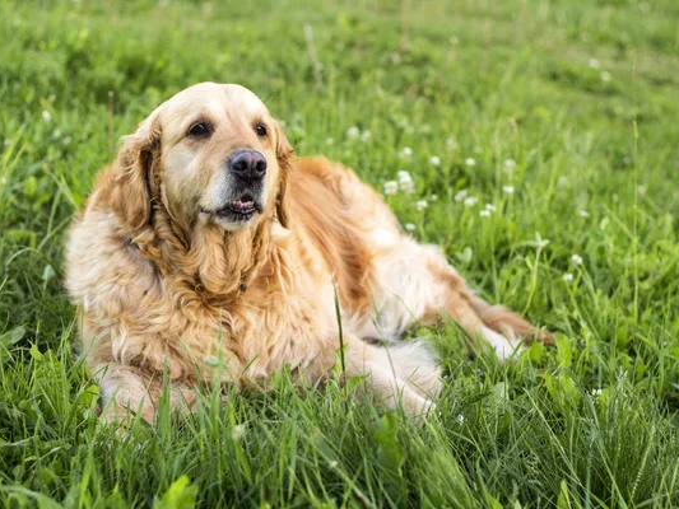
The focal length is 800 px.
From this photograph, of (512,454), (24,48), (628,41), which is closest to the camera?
(512,454)

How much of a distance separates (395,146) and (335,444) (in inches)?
131

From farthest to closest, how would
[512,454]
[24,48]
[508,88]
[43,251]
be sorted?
[508,88]
[24,48]
[43,251]
[512,454]

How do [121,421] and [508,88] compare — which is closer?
[121,421]

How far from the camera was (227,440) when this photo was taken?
2.04 metres

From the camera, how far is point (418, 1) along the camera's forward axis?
9.28m

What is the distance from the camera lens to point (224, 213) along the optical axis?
2716mm

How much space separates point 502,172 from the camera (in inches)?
184

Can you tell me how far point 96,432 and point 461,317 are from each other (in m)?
1.91

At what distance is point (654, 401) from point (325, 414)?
122 cm

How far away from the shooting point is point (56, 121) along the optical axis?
458cm

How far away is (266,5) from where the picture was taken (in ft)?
29.0

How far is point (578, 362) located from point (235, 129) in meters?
1.51

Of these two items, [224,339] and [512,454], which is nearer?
[512,454]

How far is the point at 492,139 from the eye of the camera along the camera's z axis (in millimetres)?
5057

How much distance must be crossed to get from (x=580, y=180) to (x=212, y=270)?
8.78 feet

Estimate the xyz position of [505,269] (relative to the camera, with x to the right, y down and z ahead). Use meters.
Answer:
(0.78, 0.07, 3.78)

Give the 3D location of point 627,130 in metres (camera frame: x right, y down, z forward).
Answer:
(2.30, -0.99, 6.42)

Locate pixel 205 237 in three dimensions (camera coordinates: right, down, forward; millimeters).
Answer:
(-470, -60, 2823)

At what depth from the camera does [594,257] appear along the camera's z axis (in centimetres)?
387

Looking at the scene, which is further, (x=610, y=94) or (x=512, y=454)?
(x=610, y=94)

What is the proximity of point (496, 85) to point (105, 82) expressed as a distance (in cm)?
311

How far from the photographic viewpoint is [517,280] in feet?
12.2
